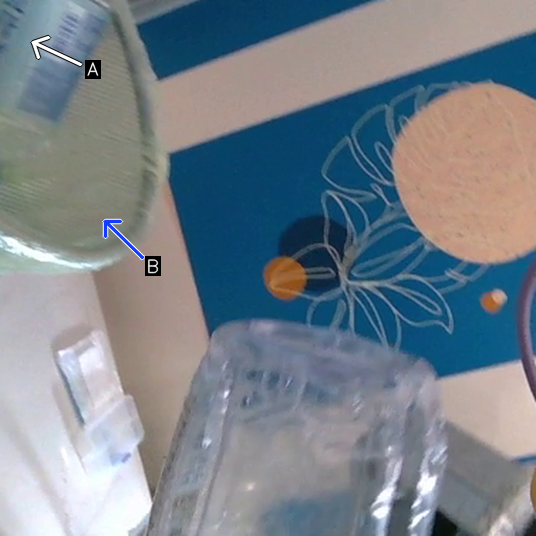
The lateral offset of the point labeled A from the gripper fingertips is 116 mm left.
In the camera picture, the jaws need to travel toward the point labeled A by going up.
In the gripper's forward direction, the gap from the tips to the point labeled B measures 212 mm.
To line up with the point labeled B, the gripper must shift left.
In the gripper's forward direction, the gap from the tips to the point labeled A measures 253 mm.
